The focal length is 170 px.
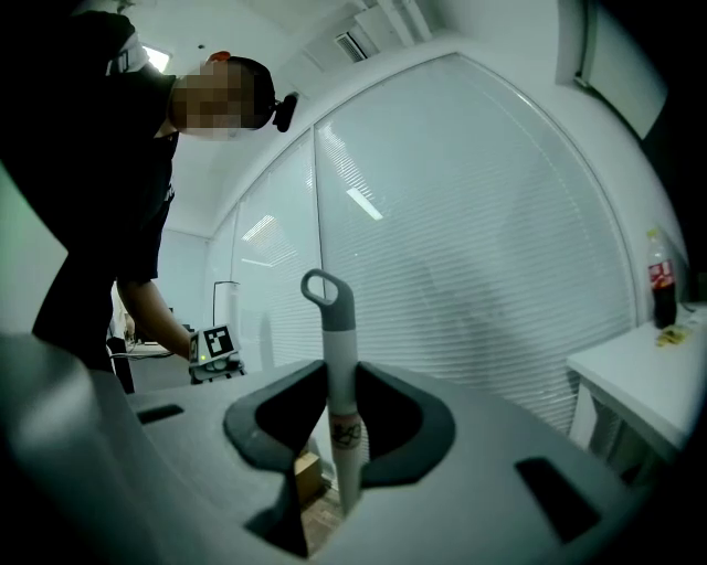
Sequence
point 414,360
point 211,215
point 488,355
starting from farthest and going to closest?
point 211,215 > point 414,360 > point 488,355

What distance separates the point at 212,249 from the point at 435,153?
259.0 centimetres

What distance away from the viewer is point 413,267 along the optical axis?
0.523 m

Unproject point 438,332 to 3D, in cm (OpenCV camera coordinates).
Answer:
(26.6, 15.4, 46.3)

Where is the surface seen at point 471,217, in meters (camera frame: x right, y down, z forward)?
(0.372, -0.199, 0.431)

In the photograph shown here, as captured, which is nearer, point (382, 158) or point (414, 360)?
point (414, 360)

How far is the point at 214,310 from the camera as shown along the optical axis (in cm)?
72.6

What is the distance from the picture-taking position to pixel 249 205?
1304 mm

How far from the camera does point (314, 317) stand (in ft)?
2.400

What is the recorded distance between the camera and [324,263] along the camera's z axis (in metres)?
0.730

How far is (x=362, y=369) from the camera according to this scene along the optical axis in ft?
0.304

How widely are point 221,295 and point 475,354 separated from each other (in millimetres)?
1107

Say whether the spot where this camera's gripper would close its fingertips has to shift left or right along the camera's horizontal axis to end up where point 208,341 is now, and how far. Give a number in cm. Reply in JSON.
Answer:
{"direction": "left", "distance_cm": 25.7}

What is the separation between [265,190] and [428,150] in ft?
3.925

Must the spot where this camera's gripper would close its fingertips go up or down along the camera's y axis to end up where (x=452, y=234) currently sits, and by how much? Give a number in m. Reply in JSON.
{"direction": "up", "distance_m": 0.202}

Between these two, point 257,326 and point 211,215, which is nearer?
point 257,326

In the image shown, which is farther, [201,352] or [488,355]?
[488,355]

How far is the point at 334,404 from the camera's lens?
0.095 m

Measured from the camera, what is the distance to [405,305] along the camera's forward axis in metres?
0.526

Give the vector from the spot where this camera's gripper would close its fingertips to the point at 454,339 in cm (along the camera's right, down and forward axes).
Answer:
(31.6, 11.7, 32.9)

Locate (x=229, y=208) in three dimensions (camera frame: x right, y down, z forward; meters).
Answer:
(-1.410, -0.865, 1.593)

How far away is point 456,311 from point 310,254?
646 mm

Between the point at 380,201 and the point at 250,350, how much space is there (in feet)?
4.099

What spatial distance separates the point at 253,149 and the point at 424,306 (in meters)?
2.257

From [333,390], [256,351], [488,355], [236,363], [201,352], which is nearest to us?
[333,390]

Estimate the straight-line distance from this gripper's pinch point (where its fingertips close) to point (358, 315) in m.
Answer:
0.514

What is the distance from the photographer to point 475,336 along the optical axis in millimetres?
404
